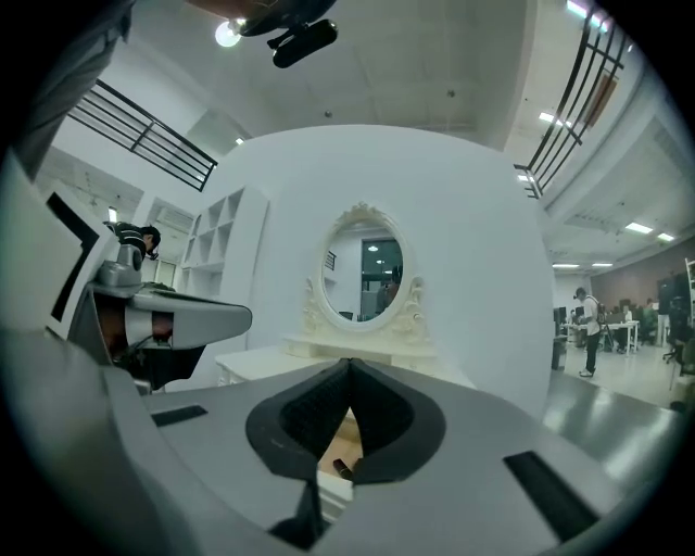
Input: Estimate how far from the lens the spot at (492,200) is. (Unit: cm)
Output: about 68.7cm
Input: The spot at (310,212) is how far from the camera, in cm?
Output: about 107.0cm
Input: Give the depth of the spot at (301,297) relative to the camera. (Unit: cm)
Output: about 95.2cm
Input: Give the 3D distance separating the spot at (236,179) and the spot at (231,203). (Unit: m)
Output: about 0.970m
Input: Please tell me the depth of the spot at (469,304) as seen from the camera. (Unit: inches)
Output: about 25.5in
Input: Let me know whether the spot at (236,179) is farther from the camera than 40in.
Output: yes
